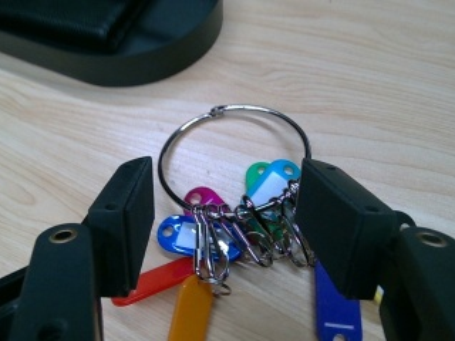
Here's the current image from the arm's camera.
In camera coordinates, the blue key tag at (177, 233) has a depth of 16.9 centimetres.
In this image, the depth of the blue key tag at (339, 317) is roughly 14.7 centimetres.
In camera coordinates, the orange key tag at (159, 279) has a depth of 15.7 centimetres.
